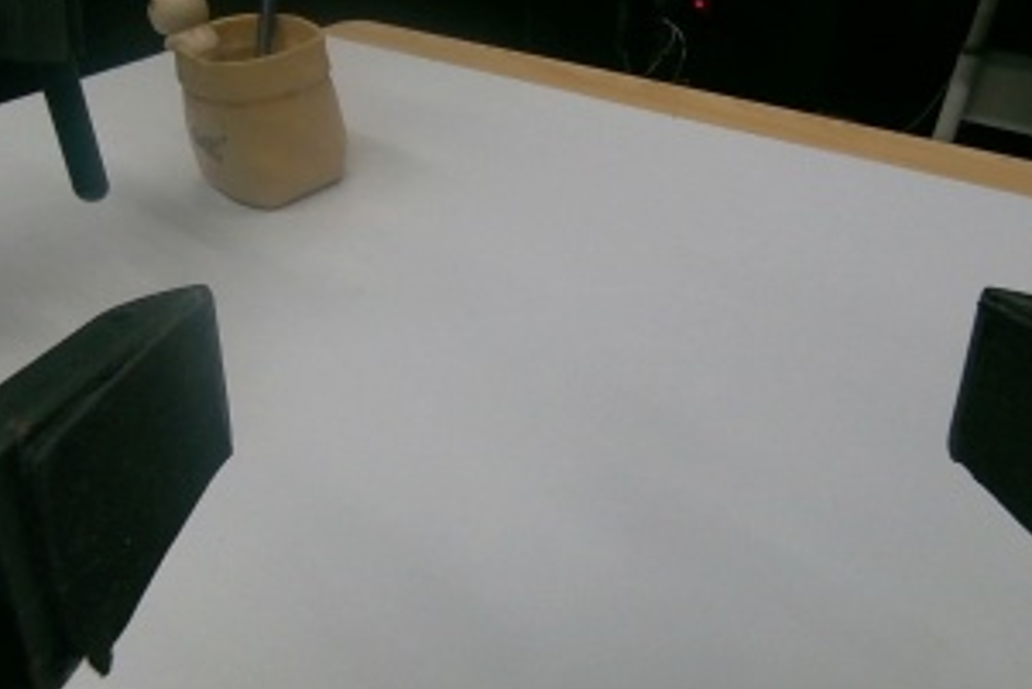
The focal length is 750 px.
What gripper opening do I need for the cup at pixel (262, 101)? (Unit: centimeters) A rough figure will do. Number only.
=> 7
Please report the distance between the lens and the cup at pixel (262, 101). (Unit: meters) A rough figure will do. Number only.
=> 0.34
